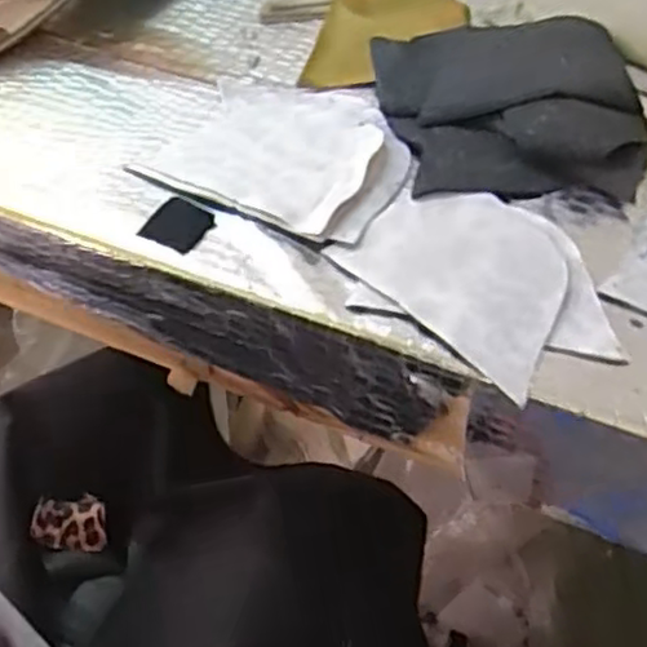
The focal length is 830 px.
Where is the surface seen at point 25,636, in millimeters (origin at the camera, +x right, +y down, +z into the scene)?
(-136, 142, 360)

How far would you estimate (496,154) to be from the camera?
1.479 feet

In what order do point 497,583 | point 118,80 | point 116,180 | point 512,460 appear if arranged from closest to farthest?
point 512,460, point 116,180, point 118,80, point 497,583

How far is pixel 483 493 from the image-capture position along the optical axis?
1.312 ft

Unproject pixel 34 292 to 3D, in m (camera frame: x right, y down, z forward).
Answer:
(-0.163, -0.018, 0.460)

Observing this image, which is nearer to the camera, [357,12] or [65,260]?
[65,260]

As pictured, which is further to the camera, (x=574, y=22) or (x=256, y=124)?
(x=574, y=22)

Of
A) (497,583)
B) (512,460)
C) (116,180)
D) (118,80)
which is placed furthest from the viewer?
(497,583)

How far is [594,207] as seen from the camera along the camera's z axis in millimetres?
430

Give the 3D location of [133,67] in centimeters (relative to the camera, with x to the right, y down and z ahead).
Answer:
(-11.5, -15.4, 50.6)

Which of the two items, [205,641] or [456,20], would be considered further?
[456,20]

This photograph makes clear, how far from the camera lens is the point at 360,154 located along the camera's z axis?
1.453 feet

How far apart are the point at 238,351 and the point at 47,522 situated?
155mm

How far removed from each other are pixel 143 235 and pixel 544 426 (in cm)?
21.0

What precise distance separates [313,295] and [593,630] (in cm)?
56.9

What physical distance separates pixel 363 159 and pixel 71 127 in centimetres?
16.6

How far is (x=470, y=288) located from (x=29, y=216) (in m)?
0.226

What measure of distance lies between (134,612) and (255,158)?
25.7 cm

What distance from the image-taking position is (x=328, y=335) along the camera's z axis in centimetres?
38.3

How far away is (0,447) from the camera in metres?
0.459

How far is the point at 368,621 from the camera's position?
18.41 inches

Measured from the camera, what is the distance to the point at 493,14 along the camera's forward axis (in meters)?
0.538

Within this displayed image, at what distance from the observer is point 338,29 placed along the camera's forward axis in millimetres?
525
